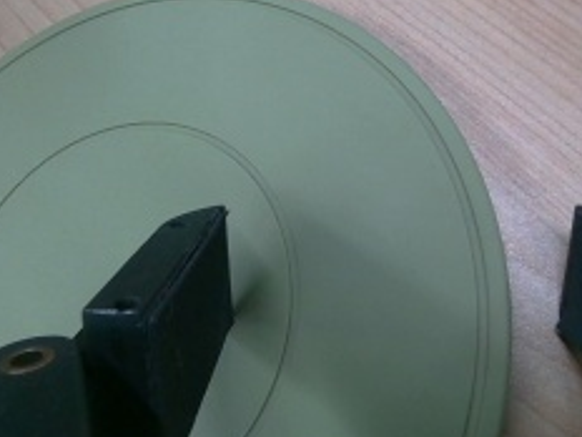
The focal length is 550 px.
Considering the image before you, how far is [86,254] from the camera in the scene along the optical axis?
0.109 meters

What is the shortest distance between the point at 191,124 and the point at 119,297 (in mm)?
67

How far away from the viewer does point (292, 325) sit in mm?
91

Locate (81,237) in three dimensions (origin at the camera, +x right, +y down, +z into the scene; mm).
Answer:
(-40, 4, 112)

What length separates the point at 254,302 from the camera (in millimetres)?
95

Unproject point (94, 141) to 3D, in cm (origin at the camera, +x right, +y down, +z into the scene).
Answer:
(-4.6, -1.8, 13.4)

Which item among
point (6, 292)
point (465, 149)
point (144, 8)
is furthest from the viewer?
point (144, 8)

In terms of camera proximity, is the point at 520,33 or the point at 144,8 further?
the point at 144,8

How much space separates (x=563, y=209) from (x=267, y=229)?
2.39 inches

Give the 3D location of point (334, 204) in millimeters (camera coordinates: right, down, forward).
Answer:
(8, -2, 95)

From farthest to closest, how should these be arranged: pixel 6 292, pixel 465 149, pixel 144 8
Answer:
pixel 144 8
pixel 6 292
pixel 465 149

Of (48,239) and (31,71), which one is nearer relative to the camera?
(48,239)

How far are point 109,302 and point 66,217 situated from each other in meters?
0.060

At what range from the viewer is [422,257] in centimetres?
8.7

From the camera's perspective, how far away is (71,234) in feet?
0.371

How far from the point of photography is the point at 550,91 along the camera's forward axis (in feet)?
0.375

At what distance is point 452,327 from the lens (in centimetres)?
8.3

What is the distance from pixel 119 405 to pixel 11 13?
0.524 feet

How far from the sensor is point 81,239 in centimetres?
11.1

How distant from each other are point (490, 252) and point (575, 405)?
3.9cm

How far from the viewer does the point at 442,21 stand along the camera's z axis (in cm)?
12.8

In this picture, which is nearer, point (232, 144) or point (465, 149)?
point (465, 149)
